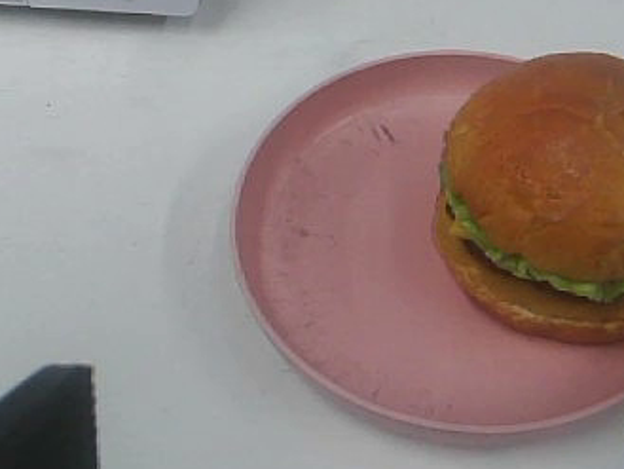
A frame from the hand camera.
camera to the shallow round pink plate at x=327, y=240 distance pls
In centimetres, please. The depth is 43.8 cm.
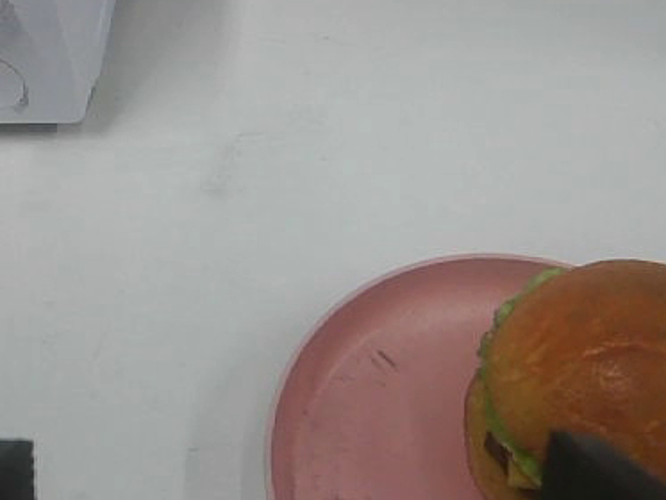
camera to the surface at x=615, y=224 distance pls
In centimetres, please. The depth is 48.9 cm.
